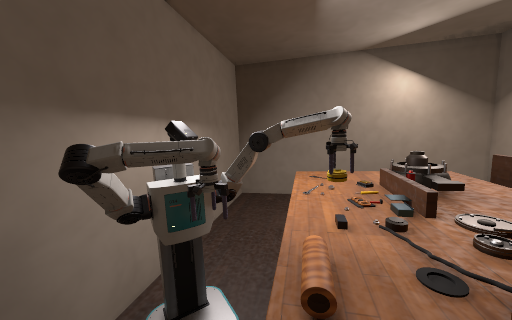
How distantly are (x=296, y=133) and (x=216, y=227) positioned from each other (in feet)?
8.198

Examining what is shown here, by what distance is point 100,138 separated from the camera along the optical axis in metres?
1.509

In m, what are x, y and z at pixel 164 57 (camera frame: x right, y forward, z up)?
(-0.967, 2.217, 1.084)

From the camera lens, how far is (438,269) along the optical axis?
0.841m

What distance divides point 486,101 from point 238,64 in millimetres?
4518

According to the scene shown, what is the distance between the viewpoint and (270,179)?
465.1 cm

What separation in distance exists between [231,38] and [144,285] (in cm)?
331.7

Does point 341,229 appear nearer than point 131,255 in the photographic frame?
Yes

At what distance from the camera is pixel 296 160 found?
14.651 feet

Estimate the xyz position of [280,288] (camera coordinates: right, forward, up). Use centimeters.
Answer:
(9.3, 79.2, -48.5)

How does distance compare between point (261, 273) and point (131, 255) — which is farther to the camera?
point (261, 273)

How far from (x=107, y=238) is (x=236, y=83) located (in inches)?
148.81

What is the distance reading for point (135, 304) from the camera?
1739 mm

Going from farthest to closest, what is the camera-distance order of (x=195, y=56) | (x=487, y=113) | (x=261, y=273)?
(x=487, y=113) > (x=195, y=56) > (x=261, y=273)

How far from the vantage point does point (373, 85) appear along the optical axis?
3.951 m

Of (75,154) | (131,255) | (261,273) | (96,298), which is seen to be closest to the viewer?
(75,154)

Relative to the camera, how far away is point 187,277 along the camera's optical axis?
1.291m

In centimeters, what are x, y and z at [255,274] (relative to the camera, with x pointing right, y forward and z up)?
(-0.5, 203.8, -111.3)

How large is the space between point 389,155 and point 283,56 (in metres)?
2.806

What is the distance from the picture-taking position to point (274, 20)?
2.732 meters

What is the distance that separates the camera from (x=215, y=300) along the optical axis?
1.412m

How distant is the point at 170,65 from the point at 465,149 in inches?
196.73

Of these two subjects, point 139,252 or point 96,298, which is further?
point 139,252
